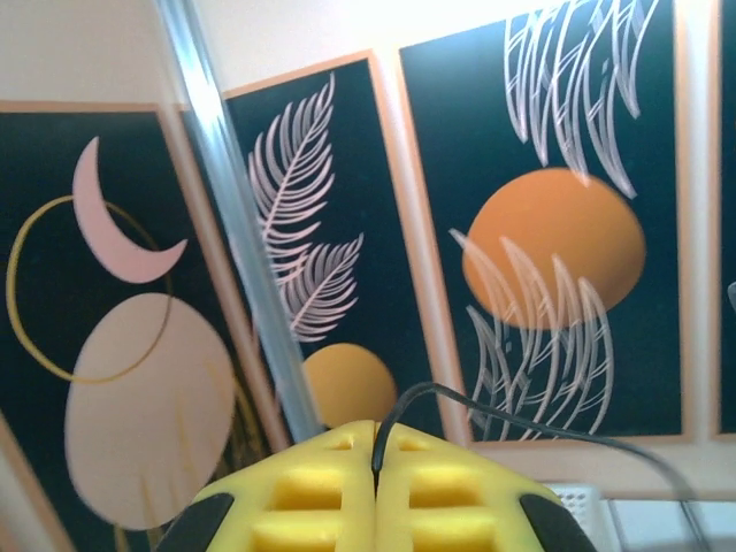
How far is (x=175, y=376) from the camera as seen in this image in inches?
21.21

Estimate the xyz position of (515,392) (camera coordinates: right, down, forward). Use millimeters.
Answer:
(233, 177, 704)

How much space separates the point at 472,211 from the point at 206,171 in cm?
37.9

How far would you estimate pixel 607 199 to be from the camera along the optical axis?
579mm

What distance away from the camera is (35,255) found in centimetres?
39.6

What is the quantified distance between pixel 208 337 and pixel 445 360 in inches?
13.99

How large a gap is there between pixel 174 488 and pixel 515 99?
61.6cm

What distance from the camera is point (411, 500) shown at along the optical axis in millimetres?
71

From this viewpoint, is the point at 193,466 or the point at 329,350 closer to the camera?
the point at 193,466

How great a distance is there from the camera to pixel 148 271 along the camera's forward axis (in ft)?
1.707

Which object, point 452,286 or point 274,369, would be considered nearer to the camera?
point 452,286

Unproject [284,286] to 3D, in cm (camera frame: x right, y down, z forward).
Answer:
(-13.1, 1.3, 73.6)

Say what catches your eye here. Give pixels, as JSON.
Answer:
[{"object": "black cable", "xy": [424, 388]}]

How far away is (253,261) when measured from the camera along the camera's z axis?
70.4cm

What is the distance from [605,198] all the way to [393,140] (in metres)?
0.285

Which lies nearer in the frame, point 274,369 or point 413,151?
point 413,151

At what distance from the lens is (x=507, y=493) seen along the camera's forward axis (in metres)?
0.064

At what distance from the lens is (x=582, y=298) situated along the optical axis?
24.80 inches
